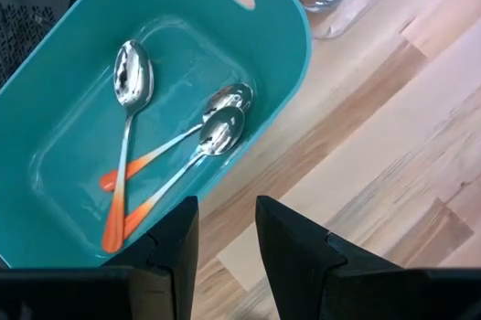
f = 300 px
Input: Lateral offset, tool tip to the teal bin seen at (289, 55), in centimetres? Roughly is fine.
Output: 5 to the right
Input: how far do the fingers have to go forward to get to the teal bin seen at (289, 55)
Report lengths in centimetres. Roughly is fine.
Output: 11
